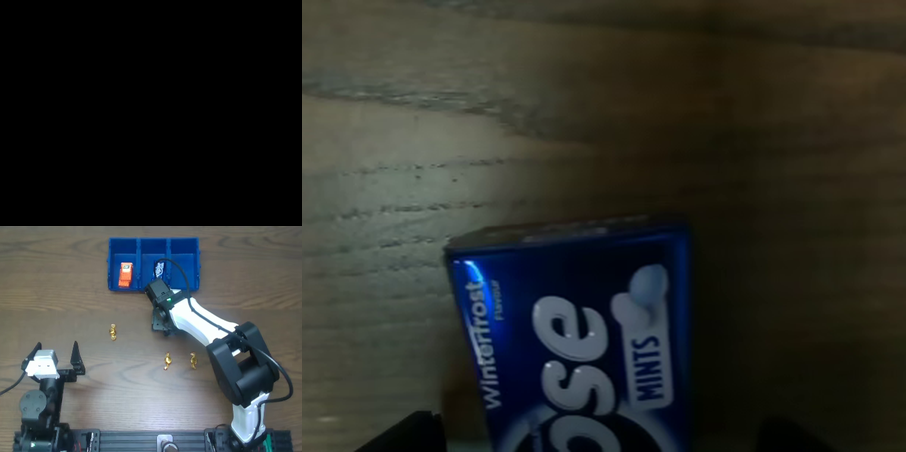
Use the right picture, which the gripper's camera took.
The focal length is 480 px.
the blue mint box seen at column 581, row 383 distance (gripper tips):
0.7 in
